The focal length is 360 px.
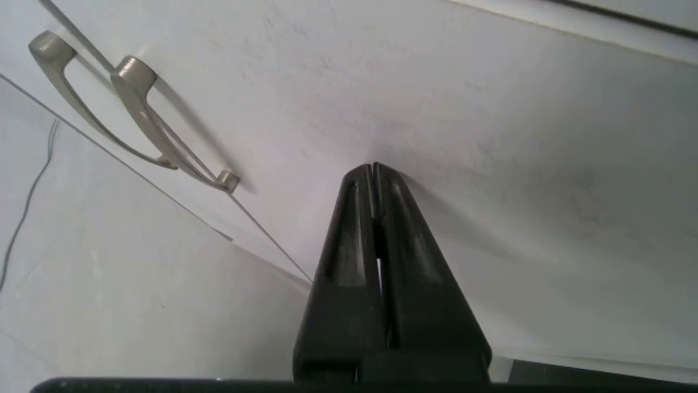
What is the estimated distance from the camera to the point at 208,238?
935 millimetres

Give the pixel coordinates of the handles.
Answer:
(151, 123)

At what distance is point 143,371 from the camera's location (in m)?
0.850

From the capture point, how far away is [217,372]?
0.838 meters
